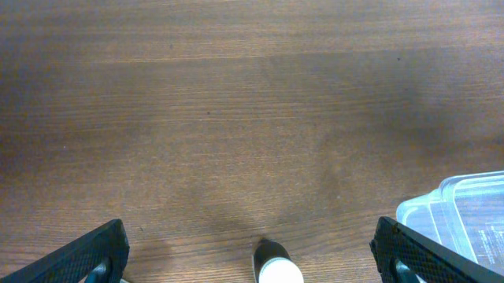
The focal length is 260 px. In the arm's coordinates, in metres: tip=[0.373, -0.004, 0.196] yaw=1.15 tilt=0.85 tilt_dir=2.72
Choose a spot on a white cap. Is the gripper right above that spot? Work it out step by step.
White cap: at (280, 271)
Going straight down, the gripper lands at: (249, 243)
Gap right in the picture ≈ 0.021 m
Gap up in the picture ≈ -0.020 m
Picture right, in the arm's axes = (cos(yaw), sin(yaw)) = (cos(1.15), sin(1.15)) = (0.408, 0.913)
Picture up, in the arm's axes = (-sin(yaw), cos(yaw)) = (-0.913, 0.408)
Move = gap right · picture right + gap up · picture up = 0.021 · (0.408, 0.913) + (-0.020) · (-0.913, 0.408) = (0.027, 0.011) m
Target = tip + move = (0.373, -0.004) + (0.027, 0.011) = (0.400, 0.007) m
Distance to move = √(0.027² + 0.011²) = 0.029 m
Lined up (within 0.02 m)? 0.029 ≥ 0.02, so no
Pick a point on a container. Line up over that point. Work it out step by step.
Container: at (455, 215)
Going straight down, the gripper lands at: (249, 243)
Gap right in the picture ≈ 0.170 m
Gap up in the picture ≈ 0.021 m
Picture right, in the arm's axes = (cos(yaw), sin(yaw)) = (cos(1.15), sin(1.15)) = (0.408, 0.913)
Picture up, in the arm's axes = (-sin(yaw), cos(yaw)) = (-0.913, 0.408)
Move = gap right · picture right + gap up · picture up = 0.170 · (0.408, 0.913) + 0.021 · (-0.913, 0.408) = (0.050, 0.164) m
Target = tip + move = (0.373, -0.004) + (0.050, 0.164) = (0.423, 0.160) m
Distance to move = √(0.050² + 0.164²) = 0.171 m
Lined up already (within 0.02 m)? 0.171 ≥ 0.02, so no
